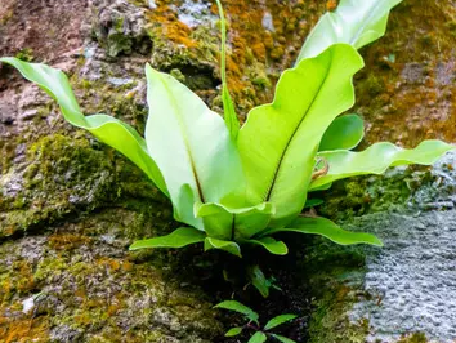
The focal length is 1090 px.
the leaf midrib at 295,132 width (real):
0.3 centimetres.
